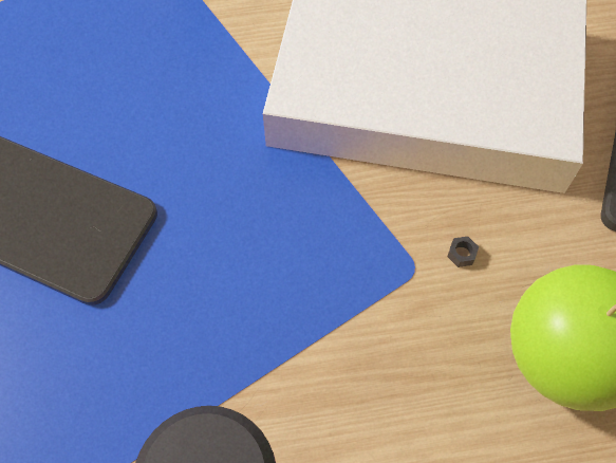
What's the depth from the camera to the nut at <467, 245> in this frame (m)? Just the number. 0.45
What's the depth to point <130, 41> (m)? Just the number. 0.53
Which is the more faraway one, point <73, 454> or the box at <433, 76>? box at <433, 76>
